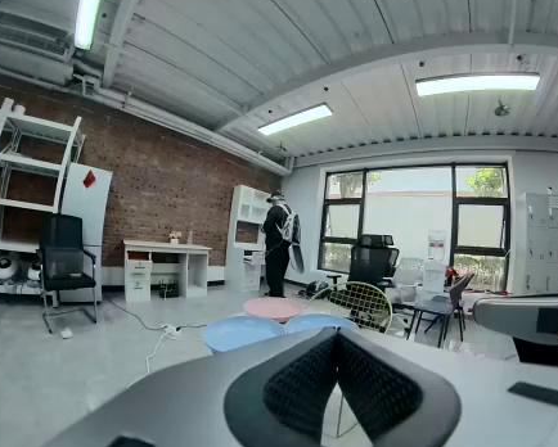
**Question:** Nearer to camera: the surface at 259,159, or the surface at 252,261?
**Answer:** surface at 252,261

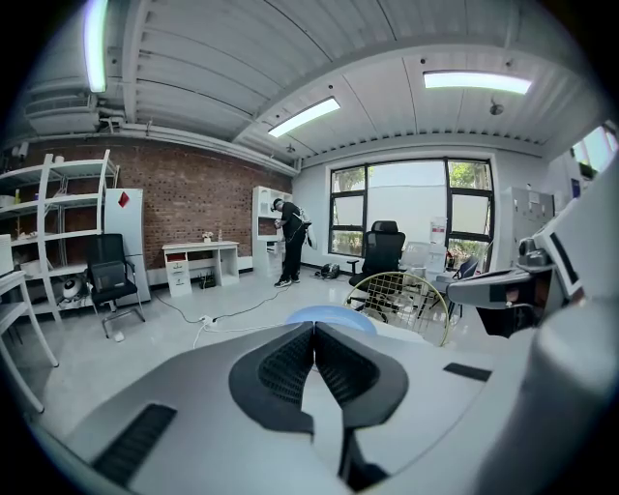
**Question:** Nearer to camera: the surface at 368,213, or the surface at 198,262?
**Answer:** surface at 198,262

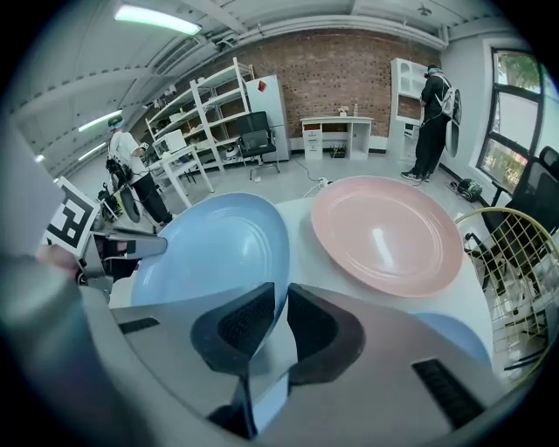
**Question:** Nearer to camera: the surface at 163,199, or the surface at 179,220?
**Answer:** surface at 179,220

